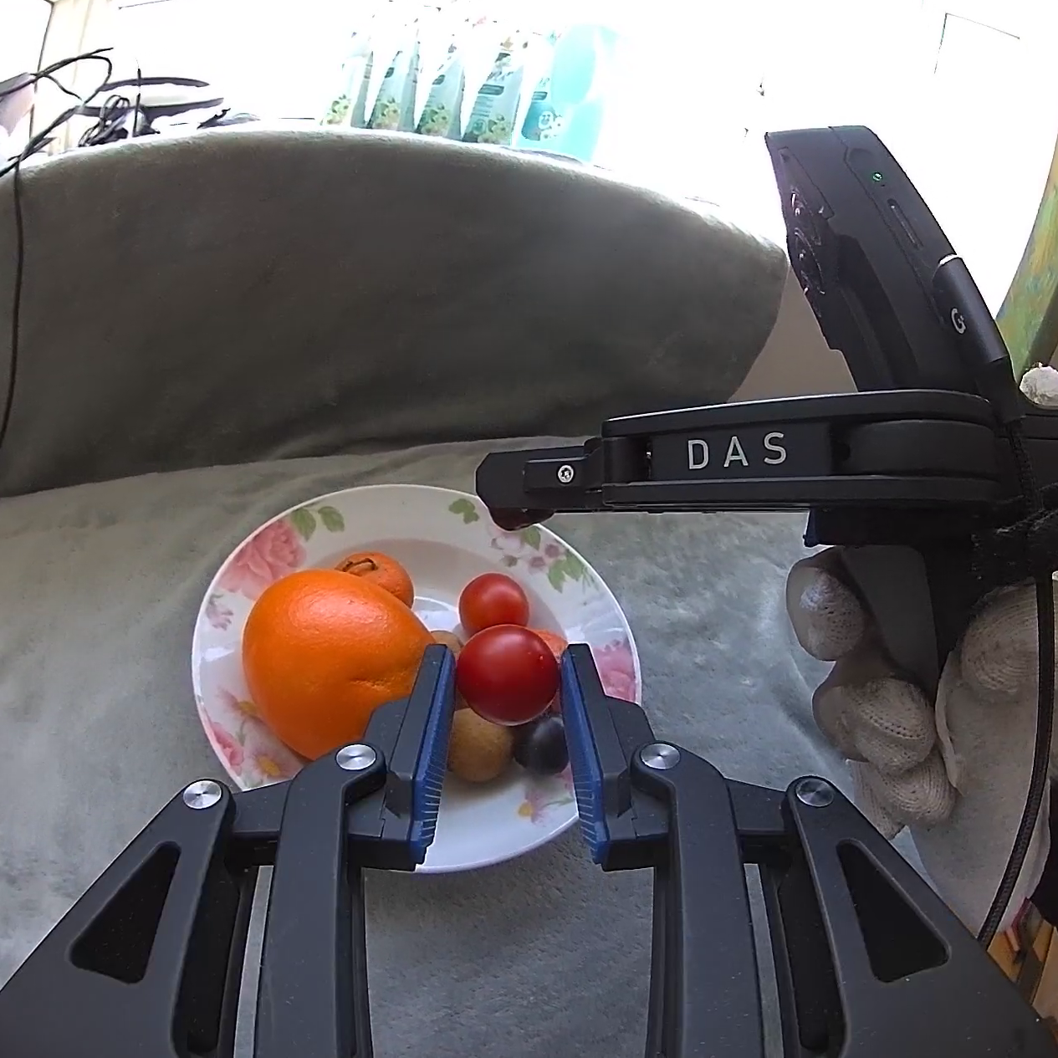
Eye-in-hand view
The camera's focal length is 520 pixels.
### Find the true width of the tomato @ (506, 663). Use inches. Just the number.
0.9

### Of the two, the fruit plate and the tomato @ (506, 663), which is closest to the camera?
tomato

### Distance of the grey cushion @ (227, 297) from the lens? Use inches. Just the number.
9.0

